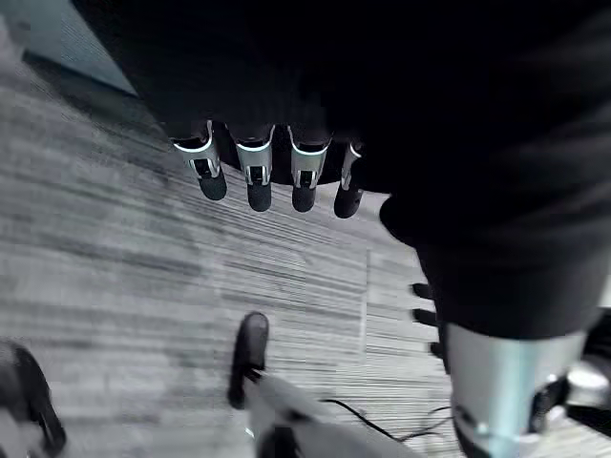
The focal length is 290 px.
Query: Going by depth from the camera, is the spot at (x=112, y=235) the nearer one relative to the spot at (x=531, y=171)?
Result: no
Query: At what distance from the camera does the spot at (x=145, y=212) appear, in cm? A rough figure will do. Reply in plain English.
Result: Estimated at 52 centimetres.
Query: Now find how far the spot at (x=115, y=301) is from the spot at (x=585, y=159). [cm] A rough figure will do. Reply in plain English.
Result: About 60 centimetres.
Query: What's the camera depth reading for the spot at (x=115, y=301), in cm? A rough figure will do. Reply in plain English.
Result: I'd estimate 49 centimetres.
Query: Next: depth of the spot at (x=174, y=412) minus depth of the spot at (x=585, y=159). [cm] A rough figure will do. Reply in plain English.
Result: The gap is 46 centimetres.
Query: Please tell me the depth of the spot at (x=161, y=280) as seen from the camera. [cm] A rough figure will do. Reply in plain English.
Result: I'd estimate 53 centimetres.
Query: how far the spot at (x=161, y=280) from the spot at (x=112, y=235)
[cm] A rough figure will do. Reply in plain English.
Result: 11 centimetres
